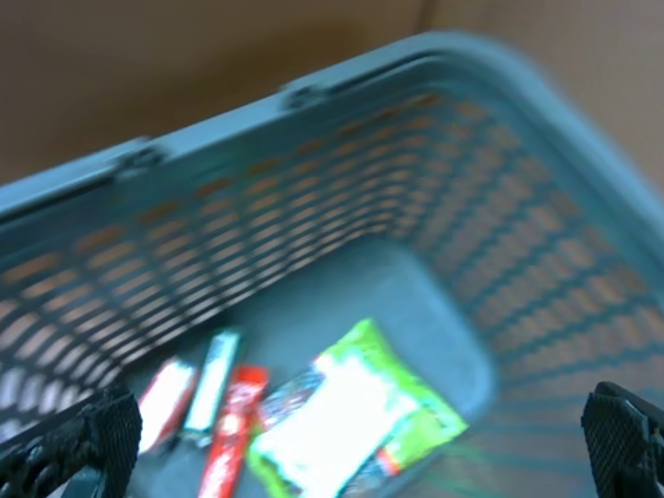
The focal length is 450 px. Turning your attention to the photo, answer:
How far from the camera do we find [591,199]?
0.298 metres

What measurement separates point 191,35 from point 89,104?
4.21 inches

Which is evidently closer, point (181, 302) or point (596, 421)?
point (596, 421)

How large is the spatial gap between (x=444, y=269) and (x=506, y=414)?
0.531 feet

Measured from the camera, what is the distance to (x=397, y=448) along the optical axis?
1.374ft

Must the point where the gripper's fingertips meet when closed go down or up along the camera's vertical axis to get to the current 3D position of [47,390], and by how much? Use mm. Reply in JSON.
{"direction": "down", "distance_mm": 68}

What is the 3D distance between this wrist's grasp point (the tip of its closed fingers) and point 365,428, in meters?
0.357

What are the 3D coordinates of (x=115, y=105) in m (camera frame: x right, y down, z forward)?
(-0.194, -0.129, 0.418)

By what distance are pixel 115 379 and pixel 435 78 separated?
380 mm

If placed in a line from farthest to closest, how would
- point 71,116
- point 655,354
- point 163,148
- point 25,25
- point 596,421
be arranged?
point 71,116 → point 25,25 → point 655,354 → point 163,148 → point 596,421

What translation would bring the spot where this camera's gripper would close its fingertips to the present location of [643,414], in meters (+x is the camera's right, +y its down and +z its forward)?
(0.048, -0.005, -0.021)

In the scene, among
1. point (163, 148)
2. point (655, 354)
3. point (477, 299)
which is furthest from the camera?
point (477, 299)

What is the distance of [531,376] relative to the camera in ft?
1.396

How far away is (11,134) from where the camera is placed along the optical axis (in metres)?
0.385

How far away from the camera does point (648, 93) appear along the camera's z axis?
443mm

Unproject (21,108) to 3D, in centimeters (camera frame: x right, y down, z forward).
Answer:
(-24.5, -11.1, 37.2)

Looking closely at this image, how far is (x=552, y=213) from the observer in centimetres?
33.2

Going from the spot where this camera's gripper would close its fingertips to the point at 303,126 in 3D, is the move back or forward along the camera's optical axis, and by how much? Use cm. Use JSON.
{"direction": "forward", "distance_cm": 21.3}

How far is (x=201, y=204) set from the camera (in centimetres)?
31.0

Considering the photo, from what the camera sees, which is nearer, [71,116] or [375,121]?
[375,121]

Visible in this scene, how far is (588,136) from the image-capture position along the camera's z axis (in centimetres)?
29.1

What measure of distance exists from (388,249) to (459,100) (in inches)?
8.37

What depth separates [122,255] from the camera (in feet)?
1.001

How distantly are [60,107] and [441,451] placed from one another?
1.517 ft

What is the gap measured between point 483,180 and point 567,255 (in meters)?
0.093

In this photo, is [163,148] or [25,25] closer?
[163,148]

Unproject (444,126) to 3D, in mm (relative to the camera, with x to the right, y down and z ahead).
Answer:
(97, -105, 378)
